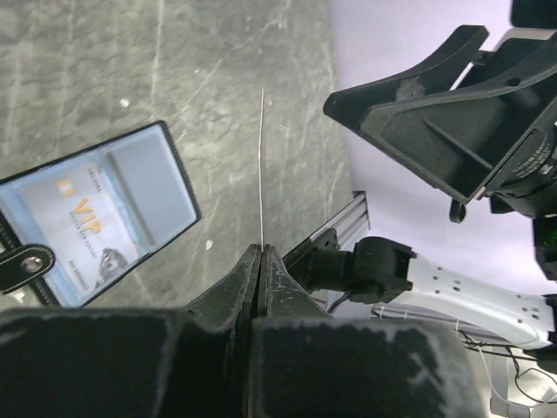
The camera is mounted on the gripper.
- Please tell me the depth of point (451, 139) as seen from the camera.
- Approximately 183 millimetres
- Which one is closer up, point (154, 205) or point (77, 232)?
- Point (77, 232)
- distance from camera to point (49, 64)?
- Approximately 235 millimetres
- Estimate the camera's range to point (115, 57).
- Approximately 277 millimetres
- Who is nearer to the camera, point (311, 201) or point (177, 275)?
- Point (177, 275)
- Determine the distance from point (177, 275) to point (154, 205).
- Approximately 75 millimetres
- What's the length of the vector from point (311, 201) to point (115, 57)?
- Approximately 357 millimetres
